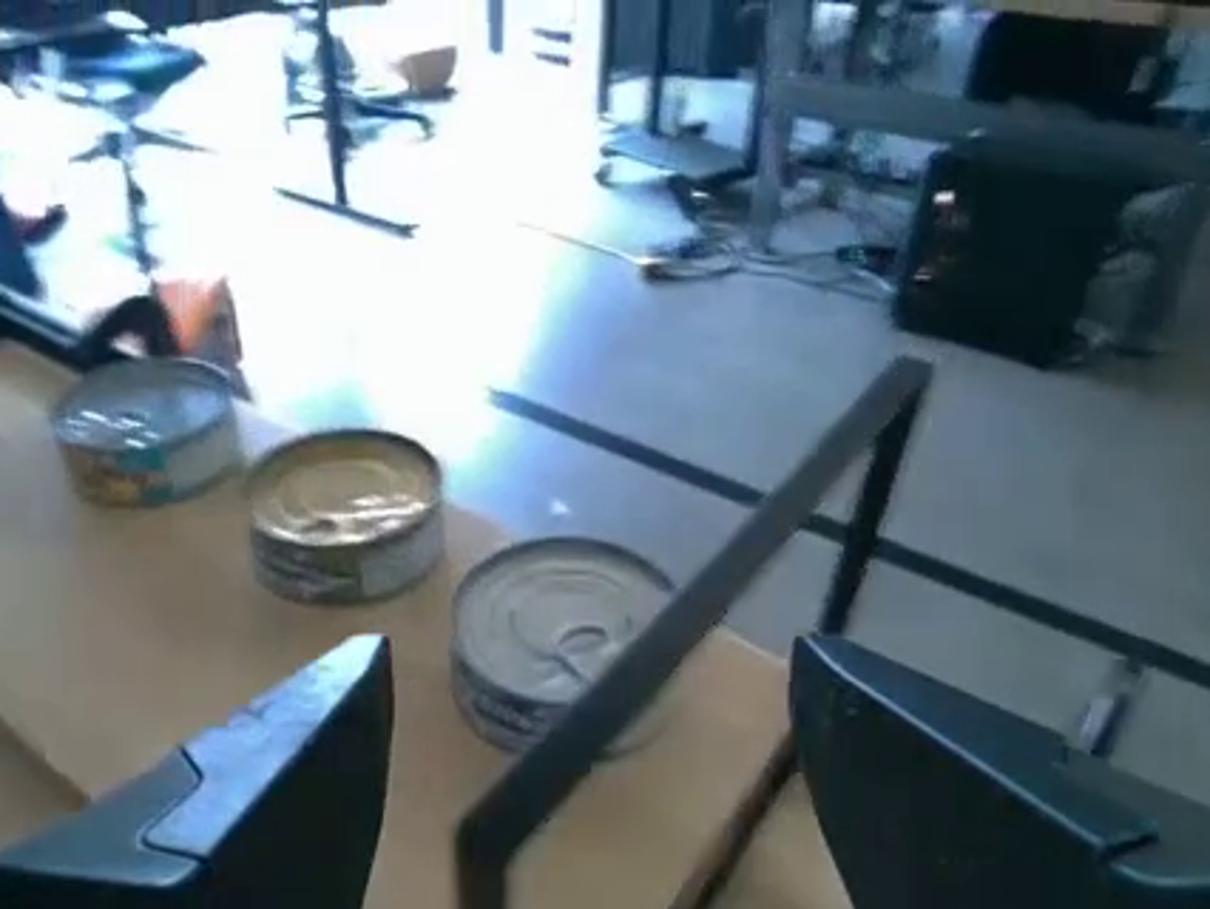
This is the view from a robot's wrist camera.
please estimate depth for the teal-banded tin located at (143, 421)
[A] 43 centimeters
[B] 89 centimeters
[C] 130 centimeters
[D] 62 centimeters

A

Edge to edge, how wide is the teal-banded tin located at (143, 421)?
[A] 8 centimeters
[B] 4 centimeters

A

